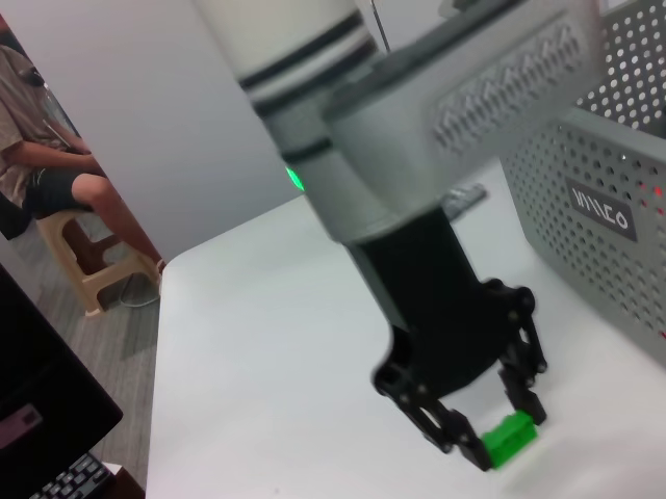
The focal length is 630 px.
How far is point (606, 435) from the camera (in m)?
0.34
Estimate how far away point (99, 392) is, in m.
0.69
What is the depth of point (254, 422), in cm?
45.6
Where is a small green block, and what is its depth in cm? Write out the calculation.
Pixel: (512, 438)
Edge pixels: (488, 453), (532, 420)
Size in pixels = sqrt((532 - 488)^2 + (453 - 420)^2) = 55 px
True size ≈ 2.9 cm
Depth = focal length * true size / size in pixels = 630 * 2.9 / 55 = 33.2 cm
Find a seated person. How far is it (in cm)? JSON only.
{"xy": [42, 136], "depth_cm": 219.3}
